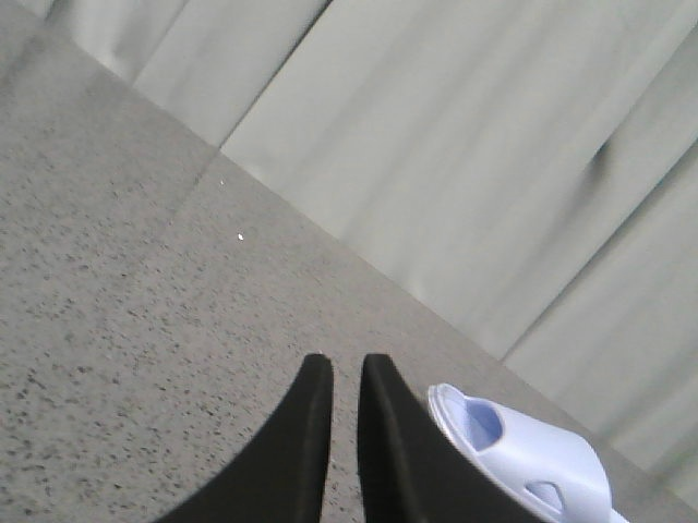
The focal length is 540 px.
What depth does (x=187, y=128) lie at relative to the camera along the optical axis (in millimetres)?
610

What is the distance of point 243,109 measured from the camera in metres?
0.606

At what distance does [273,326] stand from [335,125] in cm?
30.8

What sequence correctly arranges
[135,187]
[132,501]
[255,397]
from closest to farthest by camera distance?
[132,501], [255,397], [135,187]

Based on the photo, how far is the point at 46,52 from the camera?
51.1cm

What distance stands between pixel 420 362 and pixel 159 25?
449 mm

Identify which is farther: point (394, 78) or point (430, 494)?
point (394, 78)

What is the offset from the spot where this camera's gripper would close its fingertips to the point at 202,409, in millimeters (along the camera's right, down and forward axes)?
(-68, 45, 133)

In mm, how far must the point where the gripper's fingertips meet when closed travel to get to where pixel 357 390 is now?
259

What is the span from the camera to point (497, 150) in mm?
614

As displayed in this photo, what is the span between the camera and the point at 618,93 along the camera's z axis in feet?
1.921

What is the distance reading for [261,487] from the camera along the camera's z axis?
0.066 m

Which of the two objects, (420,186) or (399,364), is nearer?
(399,364)

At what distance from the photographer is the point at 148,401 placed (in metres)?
0.232

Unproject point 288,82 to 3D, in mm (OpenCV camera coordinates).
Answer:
(-67, -174, 595)

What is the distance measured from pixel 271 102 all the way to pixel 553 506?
0.466 m

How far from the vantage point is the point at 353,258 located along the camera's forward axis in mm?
620

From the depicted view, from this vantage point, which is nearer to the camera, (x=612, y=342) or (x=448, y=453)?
(x=448, y=453)

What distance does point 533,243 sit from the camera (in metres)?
0.636

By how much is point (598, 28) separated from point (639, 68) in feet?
0.202

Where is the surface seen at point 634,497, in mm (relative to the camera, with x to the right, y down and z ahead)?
(308, 279, 587)

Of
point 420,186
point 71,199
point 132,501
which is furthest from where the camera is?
point 420,186

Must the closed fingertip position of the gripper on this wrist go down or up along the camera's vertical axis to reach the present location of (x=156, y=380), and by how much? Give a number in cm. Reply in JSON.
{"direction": "down", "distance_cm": 3.1}

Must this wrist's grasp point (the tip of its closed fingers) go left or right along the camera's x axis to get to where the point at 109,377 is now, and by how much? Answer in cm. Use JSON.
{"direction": "left", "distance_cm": 10.1}

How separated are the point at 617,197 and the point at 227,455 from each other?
53.9cm

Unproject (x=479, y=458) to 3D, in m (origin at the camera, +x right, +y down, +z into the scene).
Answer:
(0.082, 0.138, 0.341)

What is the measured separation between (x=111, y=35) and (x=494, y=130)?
1.428 ft
